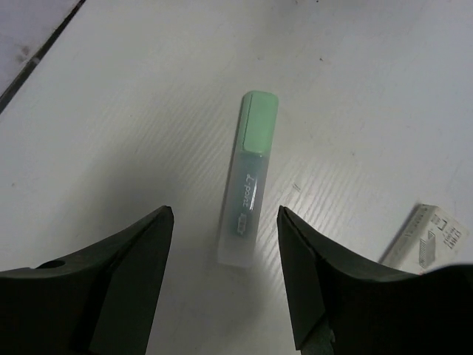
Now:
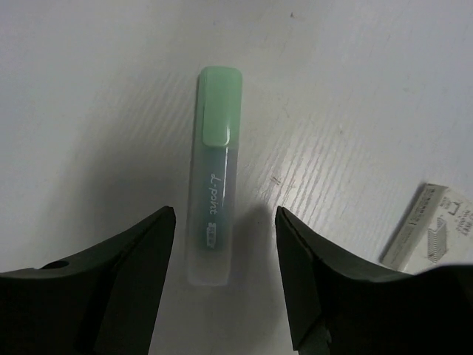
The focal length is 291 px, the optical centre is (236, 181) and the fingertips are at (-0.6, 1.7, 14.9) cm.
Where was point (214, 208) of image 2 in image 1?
[247, 201]
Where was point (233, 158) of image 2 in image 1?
[265, 164]
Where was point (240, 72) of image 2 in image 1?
[277, 98]
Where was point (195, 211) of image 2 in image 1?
[230, 203]
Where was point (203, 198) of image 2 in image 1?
[238, 193]
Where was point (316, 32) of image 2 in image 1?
[339, 74]
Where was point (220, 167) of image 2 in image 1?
[254, 169]
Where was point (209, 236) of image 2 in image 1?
[240, 224]
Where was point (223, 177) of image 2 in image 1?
[256, 177]
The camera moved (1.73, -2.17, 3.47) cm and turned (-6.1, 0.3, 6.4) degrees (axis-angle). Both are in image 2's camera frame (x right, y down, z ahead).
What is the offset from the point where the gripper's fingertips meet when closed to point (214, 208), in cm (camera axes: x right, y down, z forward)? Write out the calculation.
Match in image 1: (247, 201)
Lens distortion: small
With the camera's turn undone = (247, 201) rotated by (6.1, -0.3, -6.4) degrees = (246, 169)
Disparity in y = 169 − 208 = -39 px
Pixels from centre = 169 − 181 = -12 px
Depth = (focal length × move down − pixels from centre × move ahead) / disparity = (291 × (-2.17) − (-12) × 3.47) / (-39) = (-631.47 − (-41.64)) / (-39) = -589.83 / (-39) = 15.1 cm
Right of the camera = (x − centre x) × depth / focal length = (214 − 236) × 15.1 / 291 = -1.1 cm
Down from the camera = (y − centre y) × depth / focal length = (208 − 181) × 15.1 / 291 = 1.4 cm
Offset = (right, down, depth) − fingertips = (-1.1, 1.4, 15.1) − (-0.6, 1.7, 14.9) = (-0.5, -0.3, 0.2) cm
Between the fingers? yes
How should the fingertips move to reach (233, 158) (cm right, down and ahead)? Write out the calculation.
Match in image 1: (265, 164)
Lens distortion: small
With the camera's turn undone = (265, 164) rotated by (6.1, -0.3, -6.4) degrees = (260, 130)
Disparity in y = 130 − 158 = -28 px
Pixels from centre = 130 − 181 = -51 px
Depth = (focal length × move down − pixels from centre × move ahead) / disparity = (291 × (-2.17) − (-51) × 3.47) / (-28) = (-631.47 − (-176.97)) / (-28) = -454.5 / (-28) = 16.2 cm
Right of the camera = (x − centre x) × depth / focal length = (233 − 236) × 16.2 / 291 = -0.2 cm
Down from the camera = (y − centre y) × depth / focal length = (158 − 181) × 16.2 / 291 = -1.3 cm
Offset = (right, down, depth) − fingertips = (-0.2, -1.3, 16.2) − (-0.6, 1.7, 14.9) = (0.4, -3.0, 1.3) cm
Between the fingers? no
